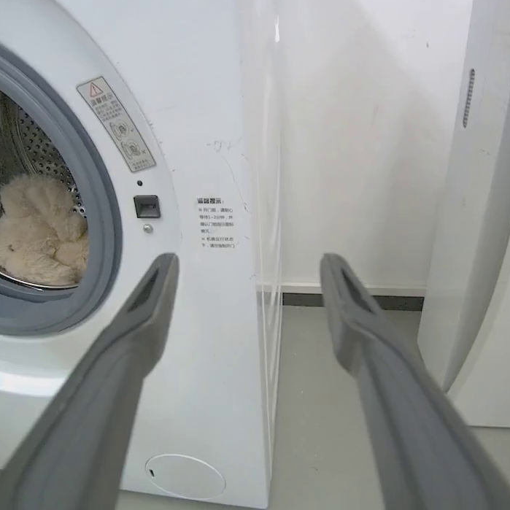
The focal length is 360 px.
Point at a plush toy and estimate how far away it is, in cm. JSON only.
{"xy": [35, 238], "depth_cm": 53.3}
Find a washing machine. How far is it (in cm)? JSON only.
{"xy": [125, 91], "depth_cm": 28.3}
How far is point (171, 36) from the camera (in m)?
0.245
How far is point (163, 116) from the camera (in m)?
0.270
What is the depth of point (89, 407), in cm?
6.3
